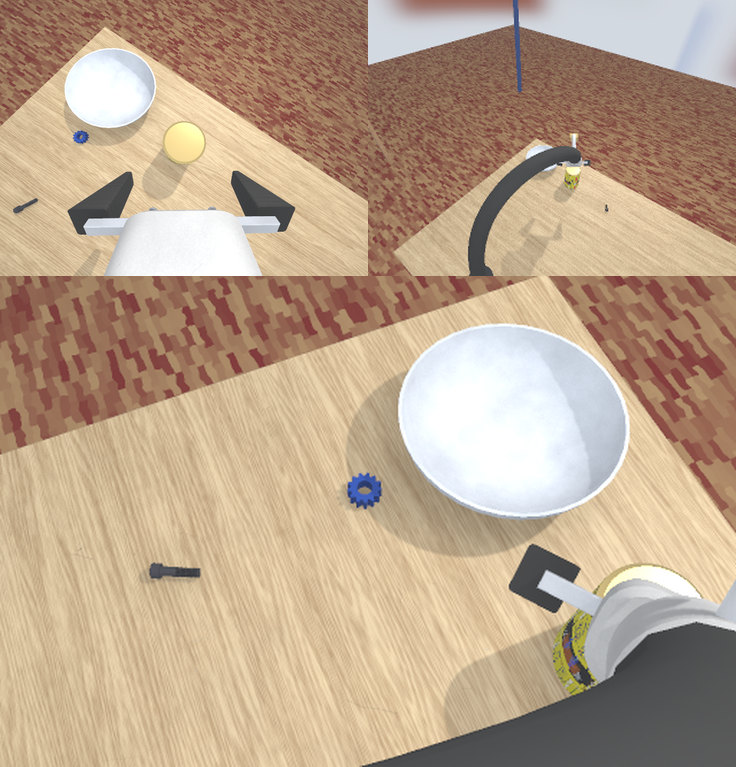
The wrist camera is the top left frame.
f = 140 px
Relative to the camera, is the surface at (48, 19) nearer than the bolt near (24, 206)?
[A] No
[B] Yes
A
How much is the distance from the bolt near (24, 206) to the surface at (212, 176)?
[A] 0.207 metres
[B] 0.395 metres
B
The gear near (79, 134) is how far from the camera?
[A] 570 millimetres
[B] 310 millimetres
B
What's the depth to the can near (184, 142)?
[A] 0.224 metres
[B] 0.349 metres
A
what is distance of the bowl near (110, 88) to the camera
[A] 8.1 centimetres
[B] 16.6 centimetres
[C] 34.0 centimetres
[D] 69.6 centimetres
C
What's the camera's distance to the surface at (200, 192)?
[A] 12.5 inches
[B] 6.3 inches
A
